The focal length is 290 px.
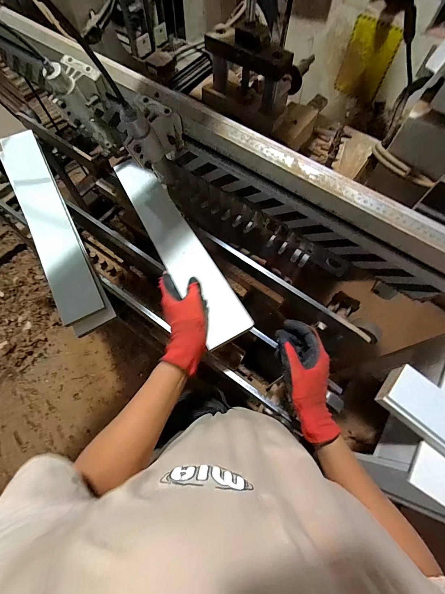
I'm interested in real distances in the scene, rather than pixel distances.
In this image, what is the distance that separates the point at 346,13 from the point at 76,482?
1733mm

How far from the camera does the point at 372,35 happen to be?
1.17m

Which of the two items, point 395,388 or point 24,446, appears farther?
point 24,446

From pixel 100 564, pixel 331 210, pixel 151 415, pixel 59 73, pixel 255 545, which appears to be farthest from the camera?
pixel 59 73

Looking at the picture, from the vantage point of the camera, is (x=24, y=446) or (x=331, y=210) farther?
(x=24, y=446)

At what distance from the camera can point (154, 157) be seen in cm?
54.6

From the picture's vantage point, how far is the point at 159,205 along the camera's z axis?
2.058 ft

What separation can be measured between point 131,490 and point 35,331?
55.04 inches

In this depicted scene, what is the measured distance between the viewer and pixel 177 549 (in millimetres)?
165

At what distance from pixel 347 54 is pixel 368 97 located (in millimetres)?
209

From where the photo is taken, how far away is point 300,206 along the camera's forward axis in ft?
1.61

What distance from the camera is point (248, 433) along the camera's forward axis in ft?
1.21

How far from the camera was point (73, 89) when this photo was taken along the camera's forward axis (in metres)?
0.55

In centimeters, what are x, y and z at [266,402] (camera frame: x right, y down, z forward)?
(7.9, 18.7, 50.8)

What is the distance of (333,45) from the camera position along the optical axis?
4.193 feet

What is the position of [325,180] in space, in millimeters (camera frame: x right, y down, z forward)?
(155, -175, 429)

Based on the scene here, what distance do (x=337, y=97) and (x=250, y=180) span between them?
4.301ft

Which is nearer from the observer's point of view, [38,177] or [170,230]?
[170,230]

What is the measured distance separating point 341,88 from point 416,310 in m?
1.19

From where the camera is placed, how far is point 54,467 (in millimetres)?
278

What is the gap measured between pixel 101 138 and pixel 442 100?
25.15 inches

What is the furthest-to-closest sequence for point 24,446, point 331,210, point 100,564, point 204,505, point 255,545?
point 24,446 → point 331,210 → point 204,505 → point 255,545 → point 100,564

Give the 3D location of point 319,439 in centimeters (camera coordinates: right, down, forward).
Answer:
(14.2, 20.9, 42.0)
